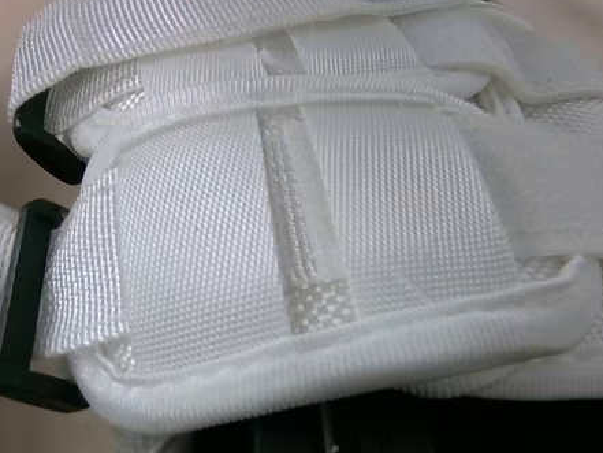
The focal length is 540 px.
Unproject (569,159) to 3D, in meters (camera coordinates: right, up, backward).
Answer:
(0.038, 0.009, -0.079)

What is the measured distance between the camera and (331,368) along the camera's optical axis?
2.14 inches

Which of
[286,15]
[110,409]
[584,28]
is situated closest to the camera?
[110,409]

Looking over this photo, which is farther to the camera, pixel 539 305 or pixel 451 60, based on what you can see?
pixel 451 60

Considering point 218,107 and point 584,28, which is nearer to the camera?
point 218,107

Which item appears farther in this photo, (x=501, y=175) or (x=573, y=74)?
(x=573, y=74)

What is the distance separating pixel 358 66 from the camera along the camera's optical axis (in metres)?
0.08

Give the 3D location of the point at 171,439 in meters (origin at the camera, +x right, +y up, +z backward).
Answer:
(-0.015, -0.025, -0.061)

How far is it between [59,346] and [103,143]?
0.03 m

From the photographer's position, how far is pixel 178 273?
0.194 ft

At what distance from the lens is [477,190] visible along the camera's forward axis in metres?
0.07

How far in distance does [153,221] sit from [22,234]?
0.02 metres

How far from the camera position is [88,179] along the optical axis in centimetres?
7.2

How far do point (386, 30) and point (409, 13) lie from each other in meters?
0.01

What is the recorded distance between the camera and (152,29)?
8.3 cm

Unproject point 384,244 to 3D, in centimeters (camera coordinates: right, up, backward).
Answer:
(0.9, -0.2, -6.0)

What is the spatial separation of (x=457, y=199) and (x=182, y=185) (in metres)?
0.03

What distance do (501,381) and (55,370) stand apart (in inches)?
2.11

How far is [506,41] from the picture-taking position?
0.10 metres

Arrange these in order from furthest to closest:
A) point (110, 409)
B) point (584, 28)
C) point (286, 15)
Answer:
point (584, 28) → point (286, 15) → point (110, 409)

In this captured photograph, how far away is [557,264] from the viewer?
2.56 inches

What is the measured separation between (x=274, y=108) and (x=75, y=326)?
3.7 cm

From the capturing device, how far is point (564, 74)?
99mm
